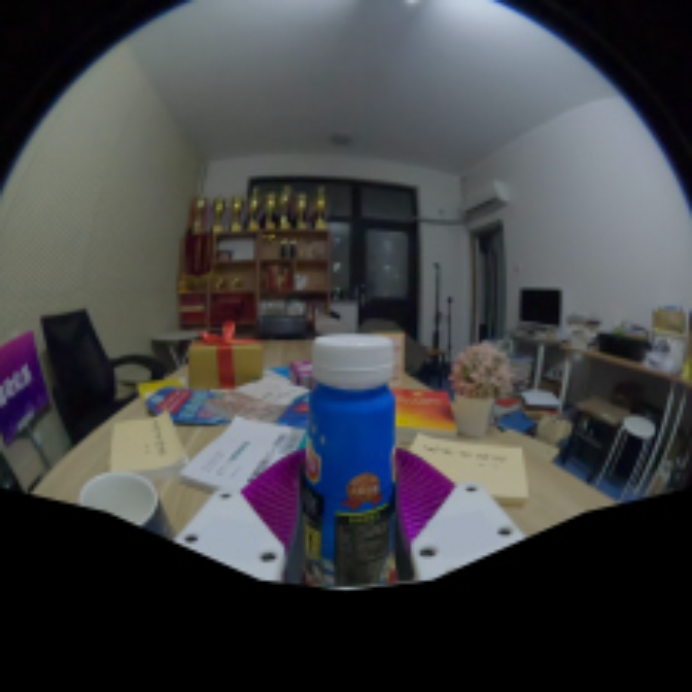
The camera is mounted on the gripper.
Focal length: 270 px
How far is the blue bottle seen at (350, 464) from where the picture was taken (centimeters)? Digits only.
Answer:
9.5
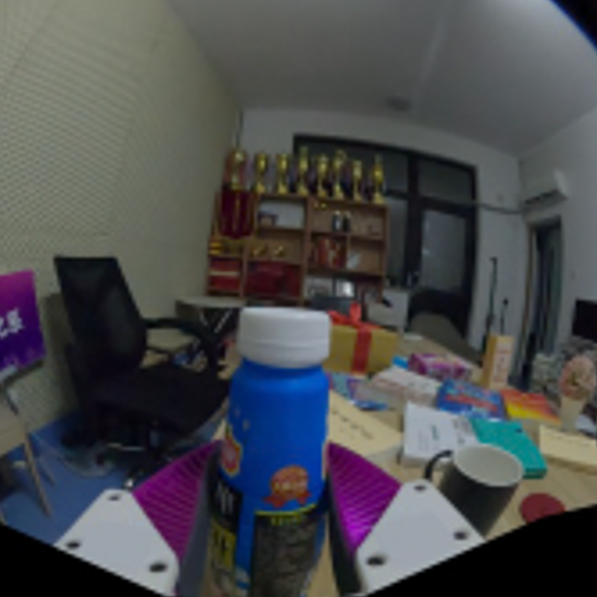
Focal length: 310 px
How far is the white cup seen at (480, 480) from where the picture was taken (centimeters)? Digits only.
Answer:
19.9
